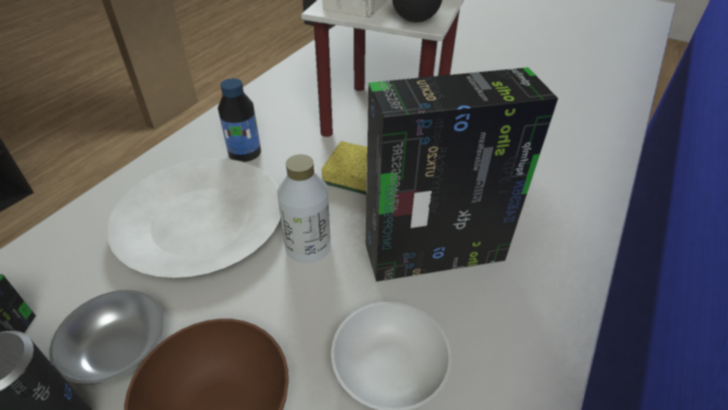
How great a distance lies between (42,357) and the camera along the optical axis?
14.40 inches

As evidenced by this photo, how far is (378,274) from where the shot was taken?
1.820 ft

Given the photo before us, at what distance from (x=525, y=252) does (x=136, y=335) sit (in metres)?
0.46

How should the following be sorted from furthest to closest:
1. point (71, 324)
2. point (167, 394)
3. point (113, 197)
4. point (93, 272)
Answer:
point (113, 197) > point (93, 272) > point (71, 324) > point (167, 394)

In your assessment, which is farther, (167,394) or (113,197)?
(113,197)

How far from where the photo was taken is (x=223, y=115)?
67.5cm

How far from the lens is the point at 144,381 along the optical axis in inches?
17.06

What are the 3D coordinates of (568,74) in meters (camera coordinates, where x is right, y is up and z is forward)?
(0.401, 0.256, 0.940)

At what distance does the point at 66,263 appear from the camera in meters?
0.58

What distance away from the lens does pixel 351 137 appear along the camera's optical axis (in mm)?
776

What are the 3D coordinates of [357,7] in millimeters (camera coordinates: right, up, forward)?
(-8, 258, 628)

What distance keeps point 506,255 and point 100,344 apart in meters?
0.46

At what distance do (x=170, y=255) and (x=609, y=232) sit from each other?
56.1 cm

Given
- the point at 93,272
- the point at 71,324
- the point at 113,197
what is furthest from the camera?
the point at 113,197

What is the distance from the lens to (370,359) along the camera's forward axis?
487 mm

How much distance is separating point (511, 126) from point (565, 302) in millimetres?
229

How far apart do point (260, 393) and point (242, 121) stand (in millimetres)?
379

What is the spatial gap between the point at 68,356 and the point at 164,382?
4.29 inches

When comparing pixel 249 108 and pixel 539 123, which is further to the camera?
pixel 249 108

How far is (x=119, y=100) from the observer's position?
2.56 m

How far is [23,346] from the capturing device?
350 millimetres

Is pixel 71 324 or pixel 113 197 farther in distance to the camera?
pixel 113 197

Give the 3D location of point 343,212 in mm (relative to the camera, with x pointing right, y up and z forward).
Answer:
(-28, -10, 649)
